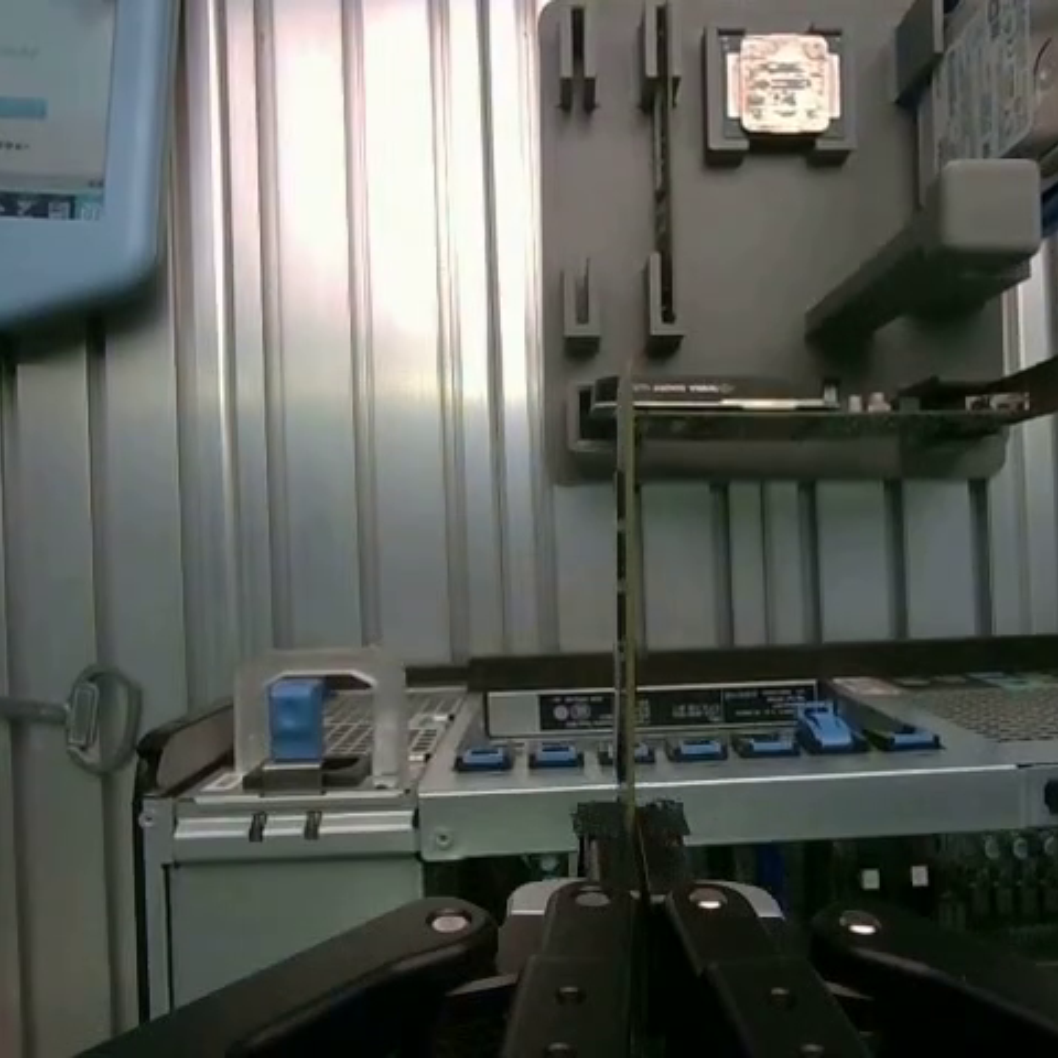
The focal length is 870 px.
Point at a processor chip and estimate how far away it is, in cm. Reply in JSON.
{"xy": [790, 71], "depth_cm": 37.4}
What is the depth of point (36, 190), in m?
0.352
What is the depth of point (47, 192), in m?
0.352
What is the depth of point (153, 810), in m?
0.218
